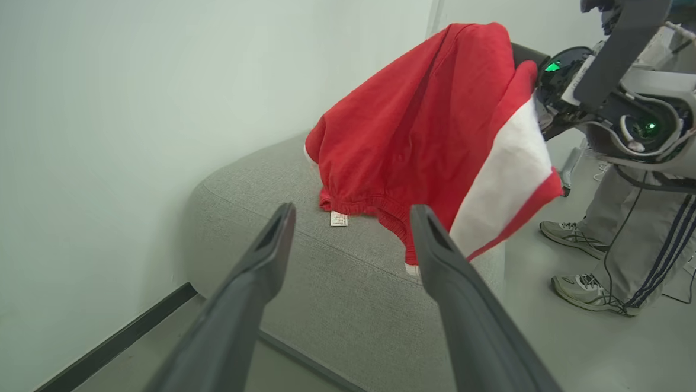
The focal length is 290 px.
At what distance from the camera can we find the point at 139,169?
0.45 metres

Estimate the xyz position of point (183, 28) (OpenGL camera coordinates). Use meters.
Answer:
(-0.255, 0.260, -0.426)

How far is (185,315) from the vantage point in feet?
2.01

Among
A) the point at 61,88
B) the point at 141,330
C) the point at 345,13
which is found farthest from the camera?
the point at 345,13

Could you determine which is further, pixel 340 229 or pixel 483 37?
pixel 340 229

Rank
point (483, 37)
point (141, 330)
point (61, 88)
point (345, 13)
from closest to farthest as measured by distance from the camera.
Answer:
point (483, 37) < point (61, 88) < point (141, 330) < point (345, 13)

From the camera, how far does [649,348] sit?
2.339ft

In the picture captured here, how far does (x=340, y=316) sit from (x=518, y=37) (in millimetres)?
1431

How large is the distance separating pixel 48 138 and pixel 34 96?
0.05 metres

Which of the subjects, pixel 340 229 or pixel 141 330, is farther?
pixel 141 330

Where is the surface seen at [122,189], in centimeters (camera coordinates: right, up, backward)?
(-35.1, 1.0, -44.1)

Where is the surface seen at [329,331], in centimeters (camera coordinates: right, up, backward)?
(-2.7, -20.0, -43.5)

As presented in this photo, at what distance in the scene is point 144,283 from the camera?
0.54 meters

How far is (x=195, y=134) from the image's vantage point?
0.52 m

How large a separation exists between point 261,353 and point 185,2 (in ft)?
2.08

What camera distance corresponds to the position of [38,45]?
0.29 metres

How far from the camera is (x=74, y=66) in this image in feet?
1.07

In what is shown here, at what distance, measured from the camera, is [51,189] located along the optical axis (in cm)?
35.6

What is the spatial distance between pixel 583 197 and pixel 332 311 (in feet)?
5.19

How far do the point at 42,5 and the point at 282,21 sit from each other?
0.41 metres

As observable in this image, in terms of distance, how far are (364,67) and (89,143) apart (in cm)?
88.4

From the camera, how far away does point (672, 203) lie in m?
0.59

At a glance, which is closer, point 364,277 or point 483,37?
point 483,37
